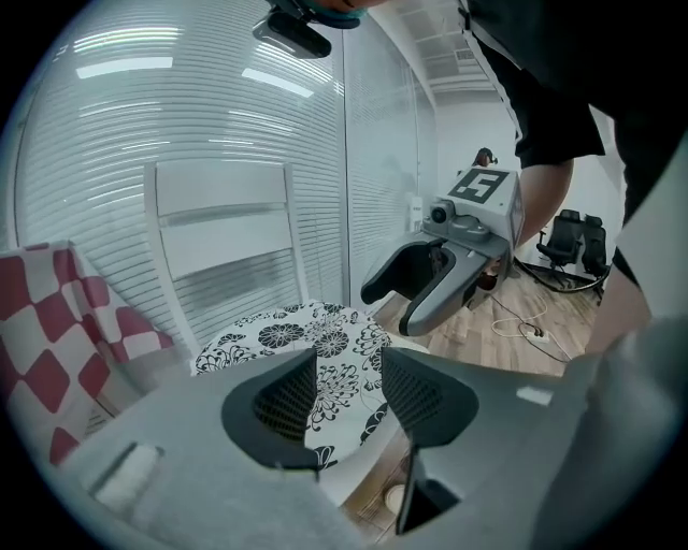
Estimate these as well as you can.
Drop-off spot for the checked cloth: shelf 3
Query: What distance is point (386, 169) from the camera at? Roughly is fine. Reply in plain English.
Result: The camera is separated from point (386, 169) by 92 centimeters.
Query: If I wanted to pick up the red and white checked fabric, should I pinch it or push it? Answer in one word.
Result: Pinch
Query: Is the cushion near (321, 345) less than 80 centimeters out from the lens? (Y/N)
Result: Y
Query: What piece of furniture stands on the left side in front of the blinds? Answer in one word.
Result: Chair
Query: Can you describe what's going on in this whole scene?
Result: Seen through a fisheye lens, a gripper's dark ridged jaws point toward a white seat with a black floral pattern. A person in dark clothing on the right holds a second gripper with a black-and-white marker on it. White blinds line the wall behind, and dark office chairs and cables sit on a wood-look floor in the background.
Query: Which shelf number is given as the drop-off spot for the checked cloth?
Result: Shelf 3
